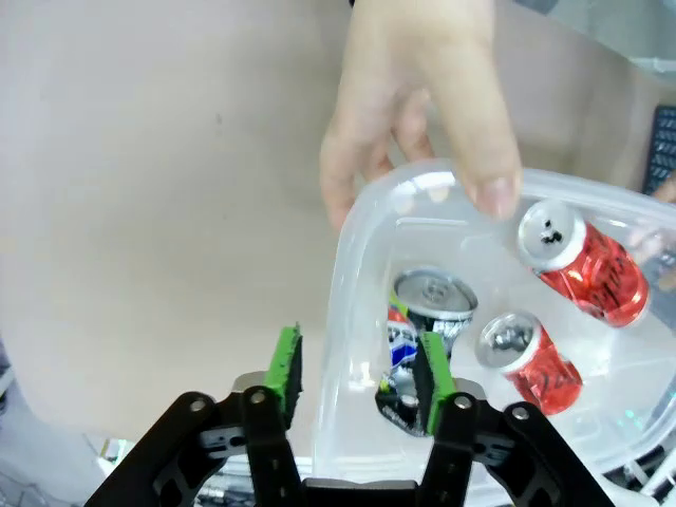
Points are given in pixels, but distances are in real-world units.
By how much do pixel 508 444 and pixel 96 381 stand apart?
483 mm

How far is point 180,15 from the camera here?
0.276 meters

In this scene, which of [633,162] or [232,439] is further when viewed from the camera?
[633,162]

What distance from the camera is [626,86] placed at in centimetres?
34.4

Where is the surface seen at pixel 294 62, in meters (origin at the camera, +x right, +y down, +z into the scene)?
(-0.039, -0.174, 0.308)

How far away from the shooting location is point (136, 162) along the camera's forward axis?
321mm

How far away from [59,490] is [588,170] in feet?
9.581

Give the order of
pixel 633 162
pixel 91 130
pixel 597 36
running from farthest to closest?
pixel 597 36 > pixel 633 162 > pixel 91 130

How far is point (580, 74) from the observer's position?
33.6cm

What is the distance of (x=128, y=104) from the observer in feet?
0.984

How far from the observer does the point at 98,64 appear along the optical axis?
0.280 meters

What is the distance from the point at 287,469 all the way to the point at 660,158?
546 mm

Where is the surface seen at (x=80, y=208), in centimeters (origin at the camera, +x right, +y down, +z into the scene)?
(-26.3, -5.2, 32.8)

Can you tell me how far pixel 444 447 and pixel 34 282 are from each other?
1.513 feet

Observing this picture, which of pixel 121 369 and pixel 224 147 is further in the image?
pixel 121 369

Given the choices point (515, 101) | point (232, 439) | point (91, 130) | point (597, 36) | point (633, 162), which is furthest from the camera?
point (597, 36)

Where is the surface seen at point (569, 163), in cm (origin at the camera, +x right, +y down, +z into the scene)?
(26.6, -11.0, 37.4)

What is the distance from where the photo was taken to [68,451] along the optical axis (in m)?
1.535

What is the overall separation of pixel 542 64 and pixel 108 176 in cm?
45.8

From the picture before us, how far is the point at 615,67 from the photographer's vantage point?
334 mm

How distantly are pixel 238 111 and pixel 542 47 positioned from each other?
320 millimetres

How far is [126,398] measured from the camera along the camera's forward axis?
418 mm
